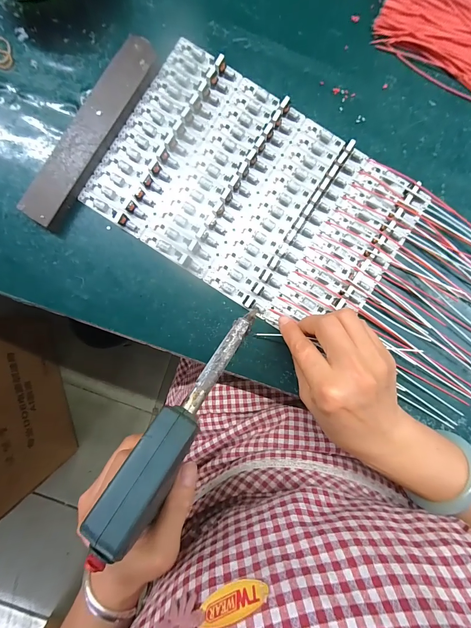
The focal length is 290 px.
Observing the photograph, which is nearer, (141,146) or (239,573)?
(239,573)

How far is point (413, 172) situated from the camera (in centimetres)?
29.6

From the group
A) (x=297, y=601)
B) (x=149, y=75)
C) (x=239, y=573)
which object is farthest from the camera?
(x=149, y=75)

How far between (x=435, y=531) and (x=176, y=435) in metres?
0.194

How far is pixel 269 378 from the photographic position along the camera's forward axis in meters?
0.294

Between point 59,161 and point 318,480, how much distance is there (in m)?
0.399

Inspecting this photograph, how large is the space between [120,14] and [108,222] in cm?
21.2

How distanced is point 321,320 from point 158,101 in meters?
0.266

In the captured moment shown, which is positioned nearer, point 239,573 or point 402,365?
point 239,573

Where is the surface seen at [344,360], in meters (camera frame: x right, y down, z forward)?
(0.080, 0.034, 0.213)

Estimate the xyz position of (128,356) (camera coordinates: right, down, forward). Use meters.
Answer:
(-0.388, 0.155, 1.057)

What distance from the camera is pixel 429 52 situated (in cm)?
29.0

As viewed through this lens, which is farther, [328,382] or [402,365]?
[402,365]

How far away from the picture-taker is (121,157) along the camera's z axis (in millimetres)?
288

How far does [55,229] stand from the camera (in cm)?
28.8

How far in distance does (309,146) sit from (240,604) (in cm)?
36.6

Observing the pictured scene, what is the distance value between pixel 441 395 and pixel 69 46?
509mm

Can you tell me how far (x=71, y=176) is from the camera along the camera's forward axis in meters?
0.275

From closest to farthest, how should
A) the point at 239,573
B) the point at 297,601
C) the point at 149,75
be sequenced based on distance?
the point at 297,601 → the point at 239,573 → the point at 149,75

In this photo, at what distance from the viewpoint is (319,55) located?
0.293 meters

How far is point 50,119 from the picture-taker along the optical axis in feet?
0.951

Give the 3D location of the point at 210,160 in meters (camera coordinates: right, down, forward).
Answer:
(-0.025, -0.154, 0.291)

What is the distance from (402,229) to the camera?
286mm
